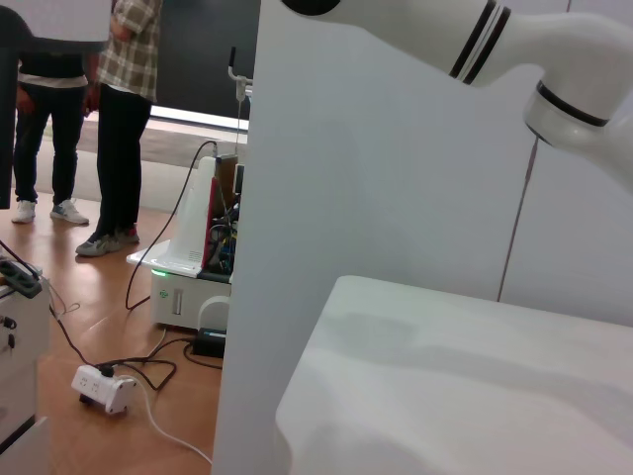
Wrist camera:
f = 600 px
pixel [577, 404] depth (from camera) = 0.524 meters.
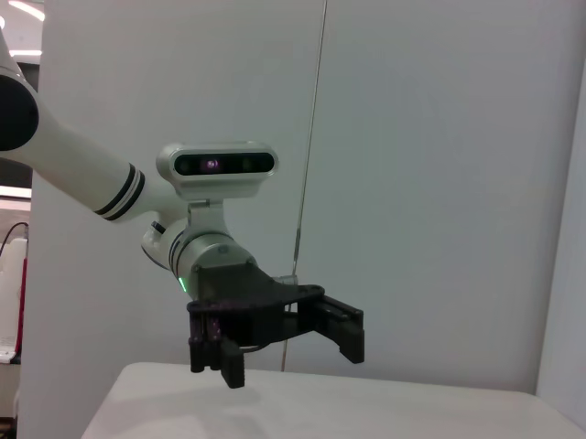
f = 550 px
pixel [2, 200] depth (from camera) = 4.875 meters.
